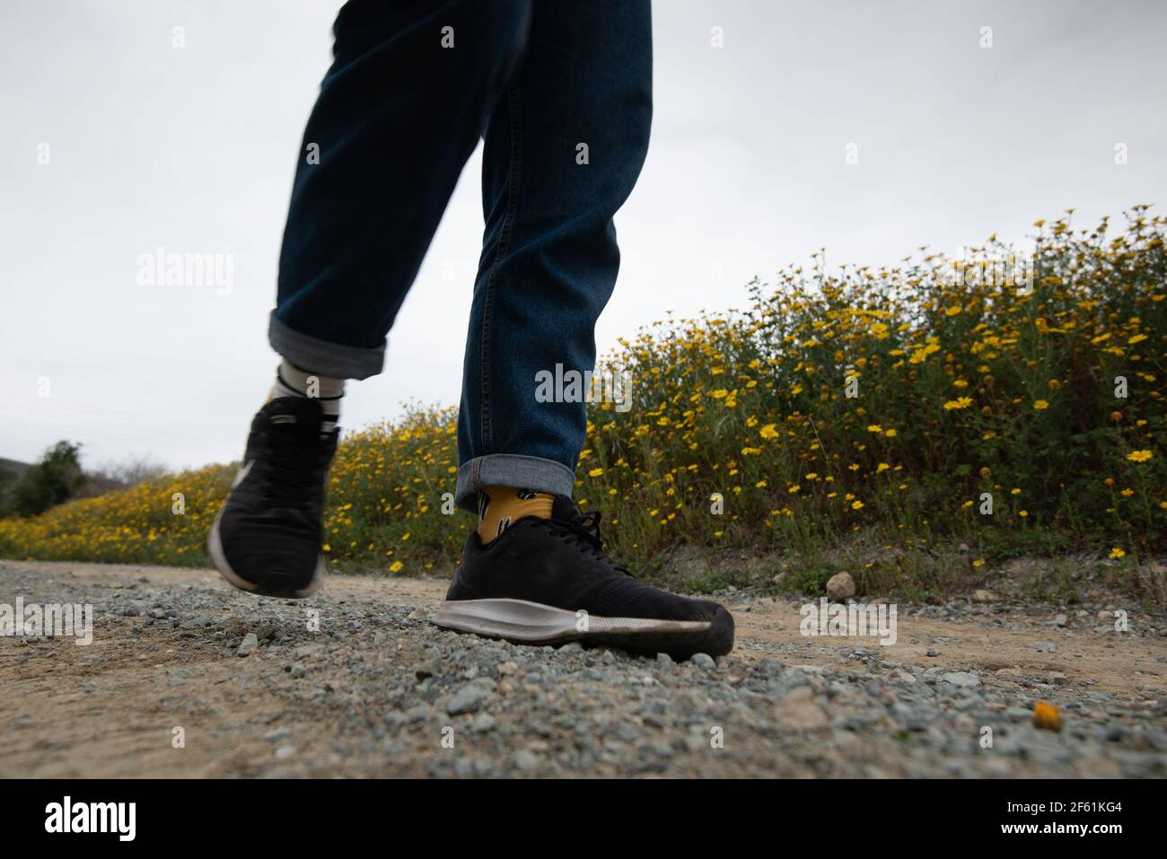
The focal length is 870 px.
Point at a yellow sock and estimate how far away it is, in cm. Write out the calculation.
Location: (509, 509)
Edge pixels: (478, 517), (555, 496)
Span in pixels = √((555 − 478)² + (517 − 496)²) = 80 px
Real span ≈ 8.3 cm
Depth = focal length × real span / span in pixels = 870 × 8.3 / 80 = 90.3 cm
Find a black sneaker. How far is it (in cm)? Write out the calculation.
Location: (572, 593)
Edge pixels: (460, 567), (731, 630)
Span in pixels = √((731 − 460)² + (630 − 567)²) = 278 px
Real span ≈ 27.8 cm
Depth = focal length × real span / span in pixels = 870 × 27.8 / 278 = 87.0 cm
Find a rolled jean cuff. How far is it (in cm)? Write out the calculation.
Location: (512, 477)
Edge pixels: (458, 480), (574, 473)
Span in pixels = √((574 − 458)² + (480 − 473)²) = 116 px
Real span ≈ 12.2 cm
Depth = focal length × real span / span in pixels = 870 × 12.2 / 116 = 91.5 cm
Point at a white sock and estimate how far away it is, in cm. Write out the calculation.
Location: (311, 390)
Edge pixels: (276, 370), (339, 407)
Span in pixels = √((339 − 276)² + (407 − 370)²) = 73 px
Real span ≈ 7.4 cm
Depth = focal length × real span / span in pixels = 870 × 7.4 / 73 = 88.2 cm
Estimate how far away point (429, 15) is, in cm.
76.3
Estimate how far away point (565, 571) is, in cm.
86.9
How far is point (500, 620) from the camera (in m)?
0.89
